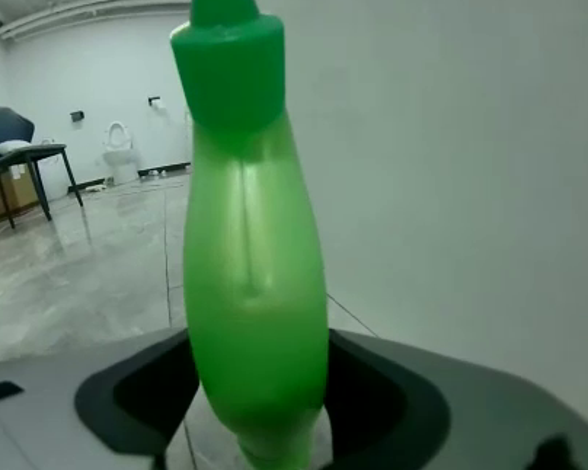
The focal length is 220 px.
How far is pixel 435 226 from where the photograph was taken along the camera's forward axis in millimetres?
158

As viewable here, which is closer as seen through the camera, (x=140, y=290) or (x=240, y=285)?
(x=240, y=285)

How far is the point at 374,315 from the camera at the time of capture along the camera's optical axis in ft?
0.803

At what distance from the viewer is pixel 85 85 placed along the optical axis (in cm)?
185.7

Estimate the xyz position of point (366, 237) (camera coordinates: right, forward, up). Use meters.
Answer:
(0.074, 0.225, -0.003)

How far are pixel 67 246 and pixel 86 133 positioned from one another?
123.99 inches

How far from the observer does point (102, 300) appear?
0.268m

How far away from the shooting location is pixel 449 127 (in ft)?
0.415

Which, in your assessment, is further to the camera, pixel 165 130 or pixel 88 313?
pixel 165 130

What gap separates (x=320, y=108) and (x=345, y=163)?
2.67 inches

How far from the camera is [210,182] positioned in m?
0.078

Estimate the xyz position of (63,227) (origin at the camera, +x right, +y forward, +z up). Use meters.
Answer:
(-0.977, 0.634, 0.020)

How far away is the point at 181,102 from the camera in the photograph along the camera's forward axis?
2710 mm

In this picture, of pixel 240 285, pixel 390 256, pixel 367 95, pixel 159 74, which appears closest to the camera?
pixel 240 285

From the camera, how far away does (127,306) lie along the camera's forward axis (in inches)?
10.43

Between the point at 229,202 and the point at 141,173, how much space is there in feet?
11.773

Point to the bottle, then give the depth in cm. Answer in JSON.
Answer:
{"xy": [246, 274], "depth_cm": 7.2}

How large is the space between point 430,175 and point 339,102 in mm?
110
